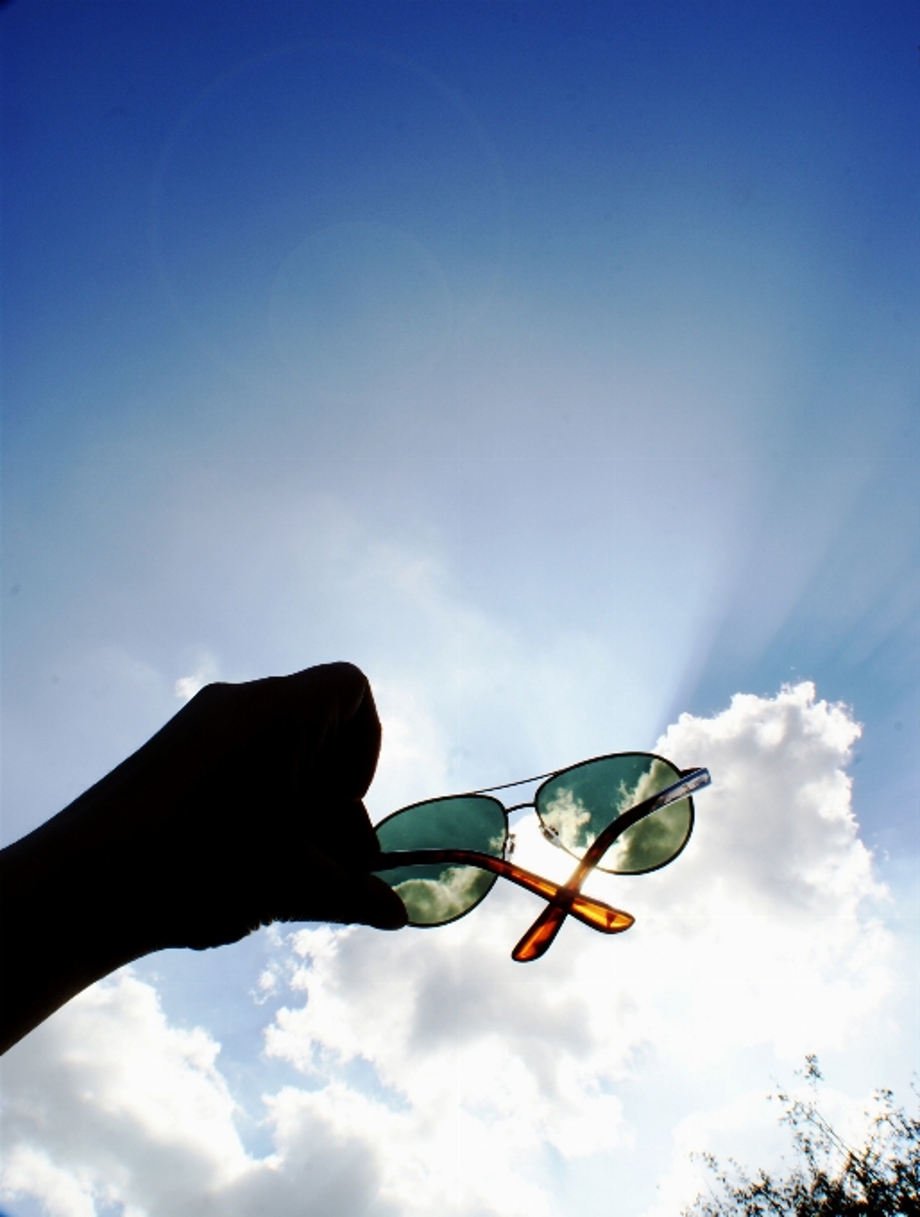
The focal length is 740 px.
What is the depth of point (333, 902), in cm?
21.0
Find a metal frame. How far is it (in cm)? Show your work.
Position in the image: (550, 888)
Endpoints: (374, 870), (693, 817)
Apparent size = sqrt((693 - 374)^2 + (870 - 817)^2) = 323 px
Actual size: about 11.3 cm
Distance = focal length * actual size / apparent size = 740 * 11.3 / 323 = 25.9 cm
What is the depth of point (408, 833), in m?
0.34
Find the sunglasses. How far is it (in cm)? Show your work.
Position in the image: (570, 817)
Endpoints: (383, 877), (709, 781)
Apparent size = sqrt((709 - 383)^2 + (877 - 781)^2) = 340 px
Actual size: about 14.5 cm
Distance = focal length * actual size / apparent size = 740 * 14.5 / 340 = 31.6 cm
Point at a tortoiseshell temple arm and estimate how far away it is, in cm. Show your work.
Position in the image: (521, 879)
Endpoints: (378, 854), (634, 919)
Apparent size = sqrt((634 - 378)^2 + (919 - 854)^2) = 264 px
Actual size: about 9.1 cm
Distance = focal length * actual size / apparent size = 740 * 9.1 / 264 = 25.5 cm
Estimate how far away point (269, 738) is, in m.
0.18
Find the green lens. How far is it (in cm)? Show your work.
Position in the image: (607, 802)
Endpoints: (537, 791), (691, 829)
Apparent size = sqrt((691 - 537)^2 + (829 - 791)^2) = 159 px
Actual size: about 6.9 cm
Distance = focal length * actual size / apparent size = 740 * 6.9 / 159 = 32.1 cm
